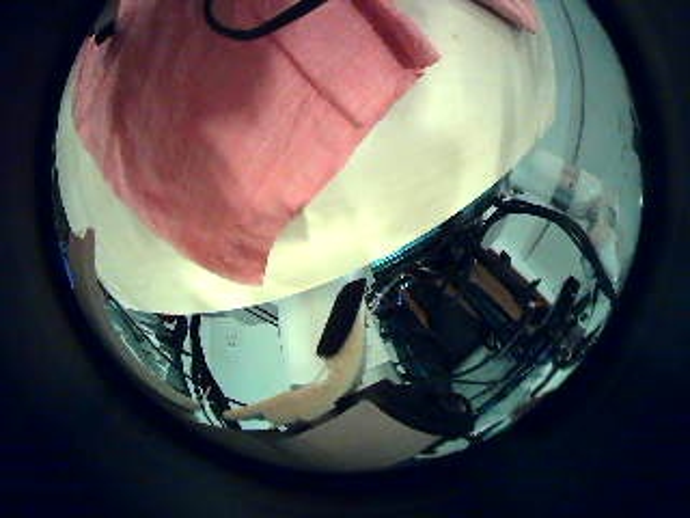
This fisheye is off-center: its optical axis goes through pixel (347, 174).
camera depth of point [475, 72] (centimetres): 8.6
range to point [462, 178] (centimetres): 12.4
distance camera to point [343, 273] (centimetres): 12.0
